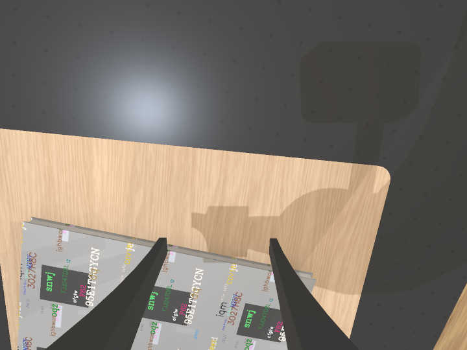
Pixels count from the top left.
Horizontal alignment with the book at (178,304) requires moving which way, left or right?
Left
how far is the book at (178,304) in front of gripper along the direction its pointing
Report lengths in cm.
3.1 cm
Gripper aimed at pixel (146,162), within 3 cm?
No
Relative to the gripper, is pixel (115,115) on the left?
Yes
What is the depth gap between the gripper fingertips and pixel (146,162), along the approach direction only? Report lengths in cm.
4.4 cm
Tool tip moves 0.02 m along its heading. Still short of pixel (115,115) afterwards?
Yes
